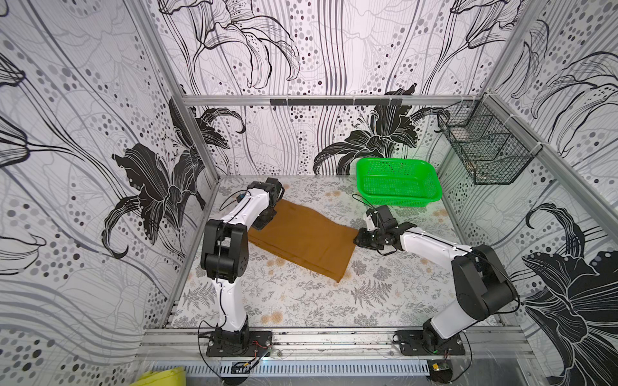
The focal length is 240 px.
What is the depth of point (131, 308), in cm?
73.5
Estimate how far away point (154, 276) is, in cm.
82.6
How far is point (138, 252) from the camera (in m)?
0.750
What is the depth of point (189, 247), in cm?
104.0
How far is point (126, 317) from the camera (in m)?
0.707
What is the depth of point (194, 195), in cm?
107.1
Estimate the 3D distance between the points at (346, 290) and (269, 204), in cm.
43.3
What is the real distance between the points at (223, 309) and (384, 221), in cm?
51.7
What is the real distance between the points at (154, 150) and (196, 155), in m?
0.295
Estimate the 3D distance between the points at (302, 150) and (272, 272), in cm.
58.9
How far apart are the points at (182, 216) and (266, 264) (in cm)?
41.1
